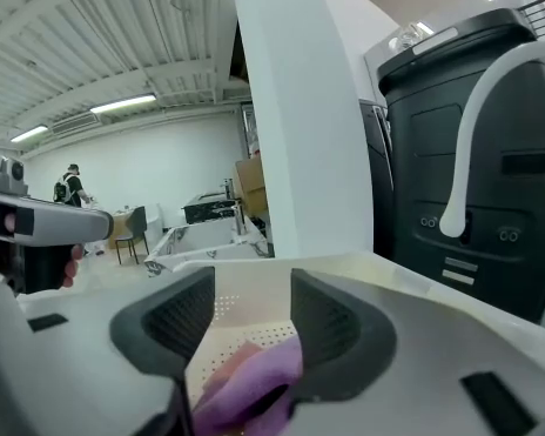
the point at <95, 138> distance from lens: 261 centimetres
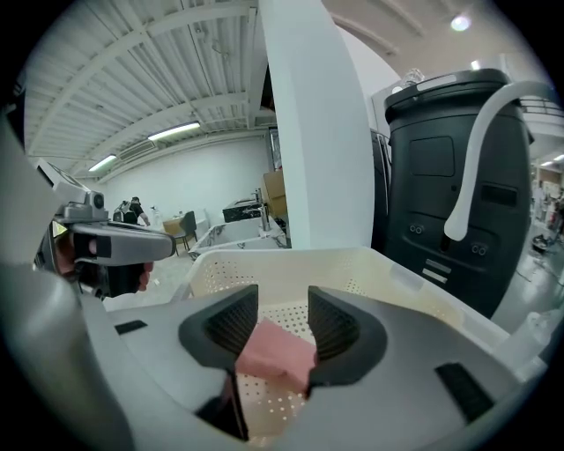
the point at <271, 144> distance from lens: 194 centimetres
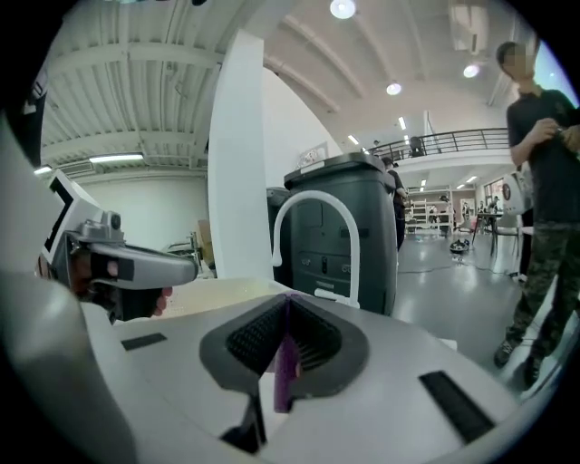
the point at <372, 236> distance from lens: 50 centimetres
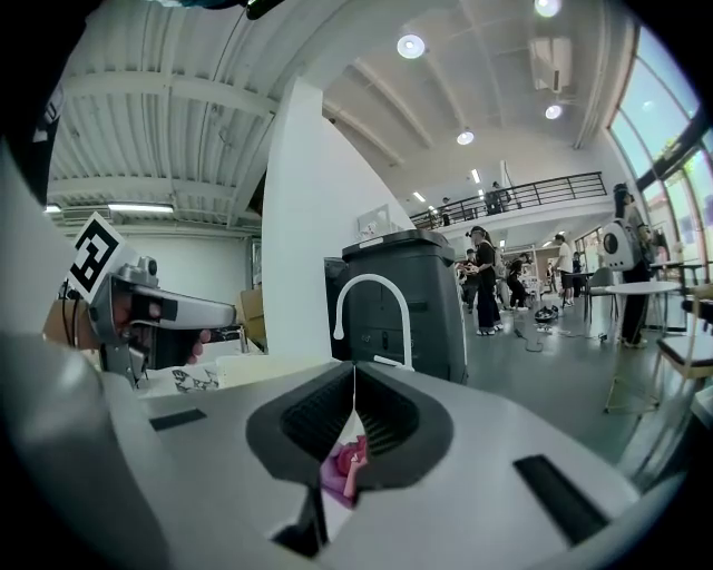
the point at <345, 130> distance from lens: 375 centimetres
